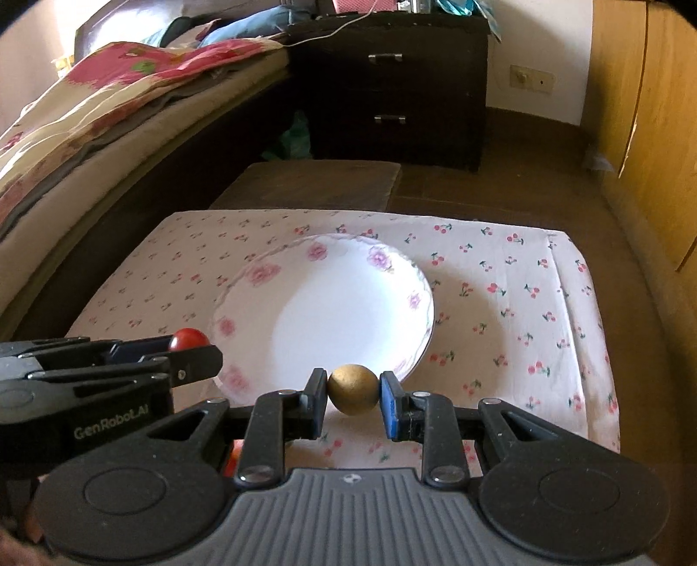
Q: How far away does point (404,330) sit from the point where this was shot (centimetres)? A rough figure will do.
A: 25 centimetres
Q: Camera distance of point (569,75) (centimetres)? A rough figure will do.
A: 81 centimetres
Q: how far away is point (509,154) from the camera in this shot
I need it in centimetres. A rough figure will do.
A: 100 centimetres
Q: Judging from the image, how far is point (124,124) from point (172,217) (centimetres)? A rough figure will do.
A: 20 centimetres
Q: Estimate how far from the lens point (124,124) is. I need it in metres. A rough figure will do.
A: 0.38 metres
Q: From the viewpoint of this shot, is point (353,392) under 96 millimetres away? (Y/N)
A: N
